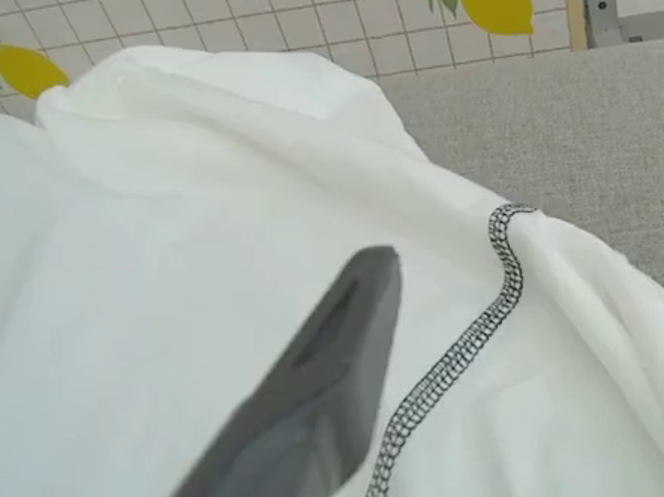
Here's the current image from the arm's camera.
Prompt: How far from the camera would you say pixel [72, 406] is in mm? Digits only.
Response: 247

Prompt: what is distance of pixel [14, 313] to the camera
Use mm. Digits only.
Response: 278

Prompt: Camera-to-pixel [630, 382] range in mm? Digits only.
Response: 175

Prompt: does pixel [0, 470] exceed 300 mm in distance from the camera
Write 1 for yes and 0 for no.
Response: 0

